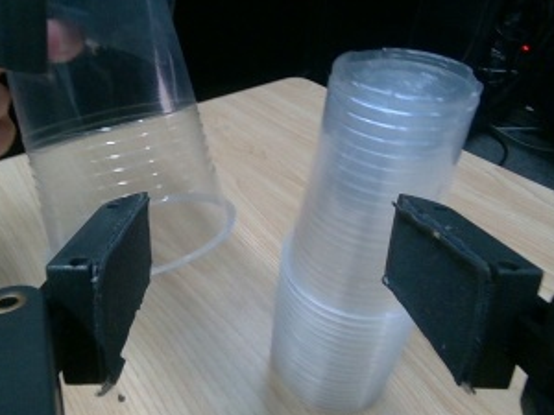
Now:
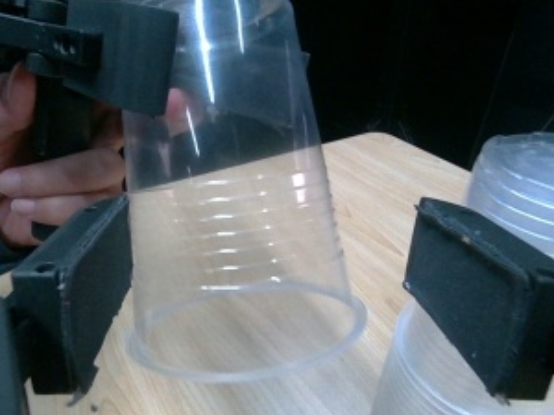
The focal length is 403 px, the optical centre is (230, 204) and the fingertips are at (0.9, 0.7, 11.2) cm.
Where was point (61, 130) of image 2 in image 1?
out of view
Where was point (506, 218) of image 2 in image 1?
[356, 128]
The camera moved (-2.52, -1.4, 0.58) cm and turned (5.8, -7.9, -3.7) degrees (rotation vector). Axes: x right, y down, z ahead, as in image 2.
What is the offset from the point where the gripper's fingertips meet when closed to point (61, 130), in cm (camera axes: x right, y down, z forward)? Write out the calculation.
Same point in image 1: out of view, so can't triangulate
Estimated depth ≈ 18.0 cm
Right of the camera = (x − centre x) × depth / focal length = (61 − 230) × 18.0 / 403 = -7.5 cm
Down from the camera = (y − centre y) × depth / focal length = (130 − 204) × 18.0 / 403 = -3.3 cm
Offset = (right, down, depth) − fingertips = (-7.5, -3.3, 18.0) − (0.9, 0.7, 11.2) = (-8.4, -4.0, 6.8) cm
Between the fingers? no
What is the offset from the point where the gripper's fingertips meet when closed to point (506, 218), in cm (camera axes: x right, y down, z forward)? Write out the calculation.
Same point in image 1: (356, 128)
Lens distortion: small
With the camera's turn undone = (356, 128) rotated by (-5.8, 7.9, 3.7) degrees = (422, 177)
Shift in x = 422 − 506 = -84 px
Pixels from centre = 422 − 230 = 192 px
Depth = (focal length × move right − pixels from centre × move ahead) / shift = (403 × (-2.52) − 192 × 0.58) / (-84) = (-1015.56 − 111.36) / (-84) = -1126.92 / (-84) = 13.4 cm
Right of the camera ≈ 9.3 cm
Down from the camera ≈ 0.5 cm
Offset = (right, down, depth) − fingertips = (9.3, 0.5, 13.4) − (0.9, 0.7, 11.2) = (8.4, -0.2, 2.2) cm
Between the fingers? no
